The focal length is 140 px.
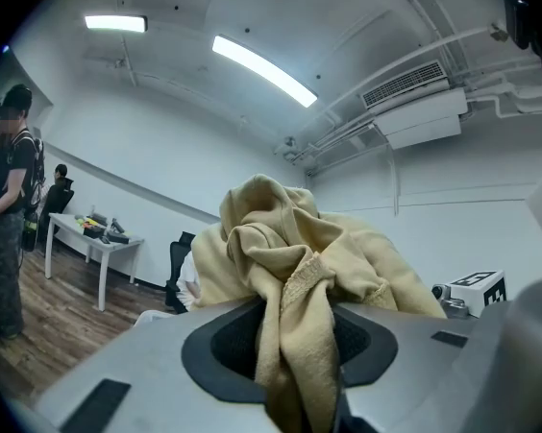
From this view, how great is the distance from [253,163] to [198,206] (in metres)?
1.18

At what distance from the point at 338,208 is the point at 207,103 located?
276.9 cm

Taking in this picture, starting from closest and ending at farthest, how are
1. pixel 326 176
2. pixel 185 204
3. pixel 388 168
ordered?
pixel 388 168
pixel 185 204
pixel 326 176

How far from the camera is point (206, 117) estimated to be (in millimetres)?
2190

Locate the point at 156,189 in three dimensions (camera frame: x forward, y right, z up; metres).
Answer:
(1.905, -1.719, 0.418)

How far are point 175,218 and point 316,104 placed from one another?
264.2 centimetres

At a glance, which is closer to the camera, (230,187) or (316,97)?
(316,97)

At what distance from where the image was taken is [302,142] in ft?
8.05

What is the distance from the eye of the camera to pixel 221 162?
7.592 ft

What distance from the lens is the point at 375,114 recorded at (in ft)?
3.88

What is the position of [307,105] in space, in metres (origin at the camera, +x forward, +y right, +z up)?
(1.340, 0.360, 1.213)

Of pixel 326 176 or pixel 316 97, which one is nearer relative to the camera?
pixel 316 97

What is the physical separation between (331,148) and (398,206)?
1396 mm

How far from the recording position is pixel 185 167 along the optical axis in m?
2.08

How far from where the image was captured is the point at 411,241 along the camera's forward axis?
3.482 feet

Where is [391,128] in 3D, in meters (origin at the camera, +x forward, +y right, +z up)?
(1.150, 1.277, 0.997)

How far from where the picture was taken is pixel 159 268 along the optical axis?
6.322ft

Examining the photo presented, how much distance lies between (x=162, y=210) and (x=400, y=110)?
322.7 centimetres

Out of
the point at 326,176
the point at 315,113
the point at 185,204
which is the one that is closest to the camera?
the point at 315,113

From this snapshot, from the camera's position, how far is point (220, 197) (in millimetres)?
2307

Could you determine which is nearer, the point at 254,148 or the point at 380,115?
the point at 380,115

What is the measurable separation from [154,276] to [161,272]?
0.15 meters

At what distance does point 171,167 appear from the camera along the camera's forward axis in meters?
2.00
